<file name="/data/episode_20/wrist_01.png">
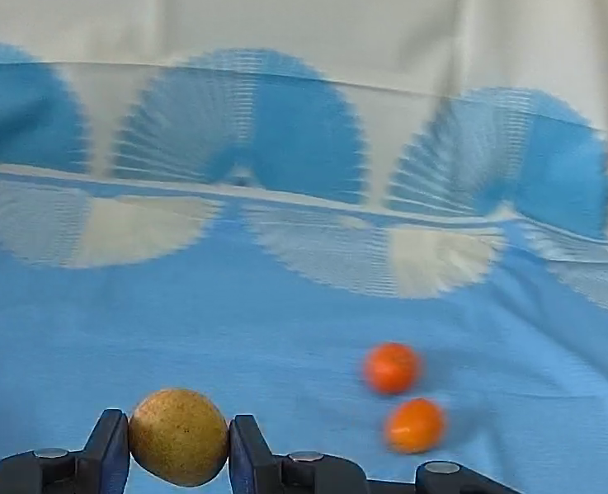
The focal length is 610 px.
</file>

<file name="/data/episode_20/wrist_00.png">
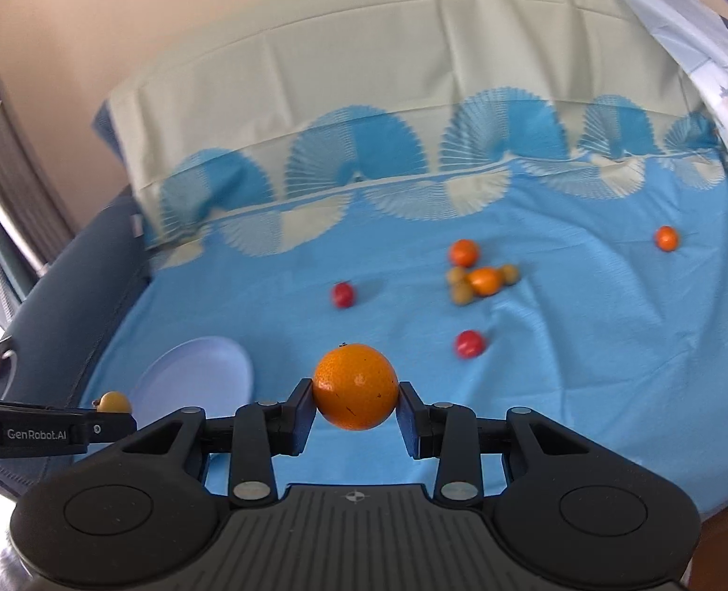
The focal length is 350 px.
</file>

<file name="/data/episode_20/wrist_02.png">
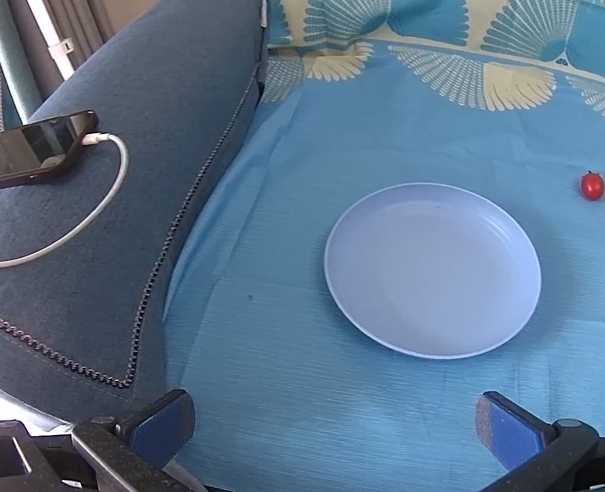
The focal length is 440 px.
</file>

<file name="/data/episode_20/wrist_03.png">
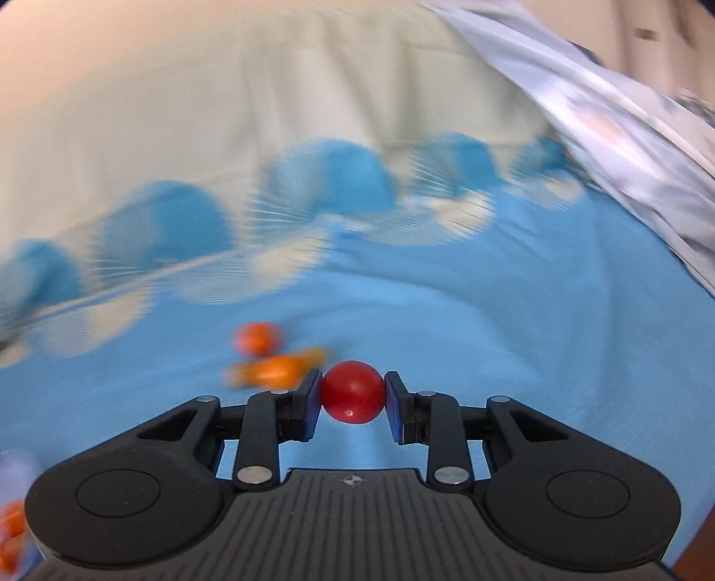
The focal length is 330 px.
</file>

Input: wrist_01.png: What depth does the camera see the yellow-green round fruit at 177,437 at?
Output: 12.3 centimeters
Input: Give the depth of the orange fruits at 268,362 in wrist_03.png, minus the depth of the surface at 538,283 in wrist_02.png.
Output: -4.8 centimeters
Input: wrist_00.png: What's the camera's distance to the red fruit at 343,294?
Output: 43.0 centimeters
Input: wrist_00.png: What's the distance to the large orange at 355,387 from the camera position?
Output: 12.0 centimeters
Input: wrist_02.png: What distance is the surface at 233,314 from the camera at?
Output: 37.8 centimeters
